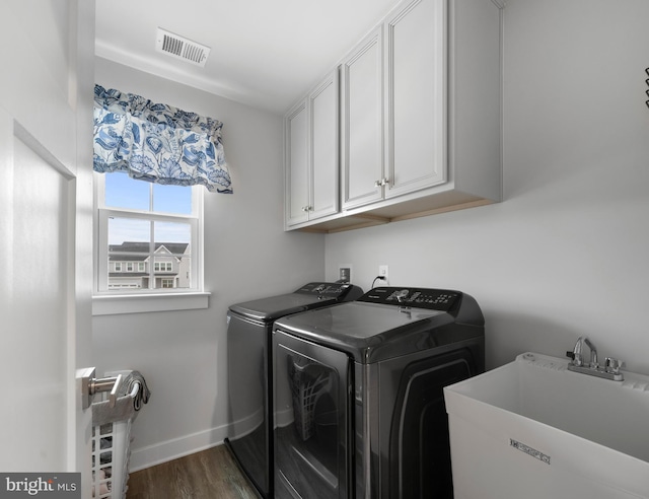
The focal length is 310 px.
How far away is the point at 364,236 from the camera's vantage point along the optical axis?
2301mm

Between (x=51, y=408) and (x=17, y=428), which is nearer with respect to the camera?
(x=17, y=428)

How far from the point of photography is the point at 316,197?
2143 mm

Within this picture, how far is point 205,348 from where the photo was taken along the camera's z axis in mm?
2219

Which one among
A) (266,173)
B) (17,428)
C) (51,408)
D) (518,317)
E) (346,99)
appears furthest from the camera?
(266,173)

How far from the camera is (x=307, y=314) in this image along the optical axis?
1586mm

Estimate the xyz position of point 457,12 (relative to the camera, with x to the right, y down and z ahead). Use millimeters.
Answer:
(566, -1004, 1295)

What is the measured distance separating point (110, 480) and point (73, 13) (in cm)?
202

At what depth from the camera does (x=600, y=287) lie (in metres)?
1.20

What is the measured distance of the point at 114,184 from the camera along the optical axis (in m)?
2.02

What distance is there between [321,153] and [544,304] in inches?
60.3

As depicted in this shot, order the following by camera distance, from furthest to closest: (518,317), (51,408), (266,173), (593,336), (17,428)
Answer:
(266,173)
(518,317)
(593,336)
(51,408)
(17,428)

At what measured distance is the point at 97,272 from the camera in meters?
1.92

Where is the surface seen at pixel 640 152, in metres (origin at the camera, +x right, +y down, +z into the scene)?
(1.15, -0.35, 1.12)

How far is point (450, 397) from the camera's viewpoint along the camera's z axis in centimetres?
101

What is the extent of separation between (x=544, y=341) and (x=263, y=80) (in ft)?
7.40

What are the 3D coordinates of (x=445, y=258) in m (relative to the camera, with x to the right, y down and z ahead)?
(0.69, 0.05, 1.75)

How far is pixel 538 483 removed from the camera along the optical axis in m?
0.81

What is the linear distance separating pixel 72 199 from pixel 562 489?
4.24 ft

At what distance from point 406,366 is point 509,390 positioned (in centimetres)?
48

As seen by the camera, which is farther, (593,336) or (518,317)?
(518,317)

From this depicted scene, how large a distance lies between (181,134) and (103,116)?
430 mm
